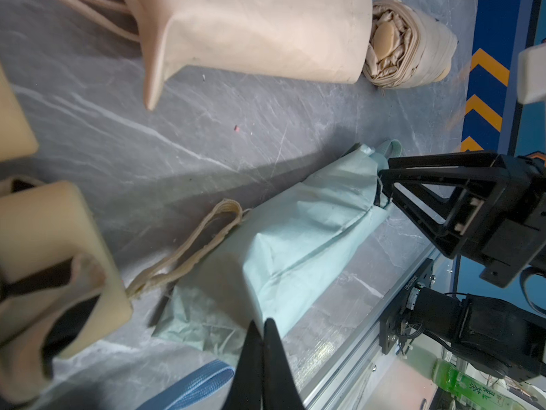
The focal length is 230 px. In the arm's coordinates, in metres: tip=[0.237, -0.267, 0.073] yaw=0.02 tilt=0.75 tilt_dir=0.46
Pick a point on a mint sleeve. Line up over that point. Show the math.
Mint sleeve: at (284, 248)
Going straight down, the gripper lands at: (201, 275)
Error right in the image ≈ 0.030 m
Error up in the image ≈ 0.021 m
Image right, in the arm's axes = (cos(yaw), sin(yaw)) = (cos(0.02), sin(0.02)) = (1.000, 0.020)
Image up, in the arm's axes = (-sin(yaw), cos(yaw)) = (-0.020, 1.000)
Move = error right · image right + error up · image up = 0.030 · (1.000, 0.020) + 0.021 · (-0.020, 1.000) = (0.030, 0.022) m
Goal = tip + move = (0.237, -0.267) + (0.030, 0.022) = (0.267, -0.245) m
Distance to move = √(0.030² + 0.022²) = 0.037 m
Lined up to begin with (within 0.02 m)? 0.037 ≥ 0.02, so no
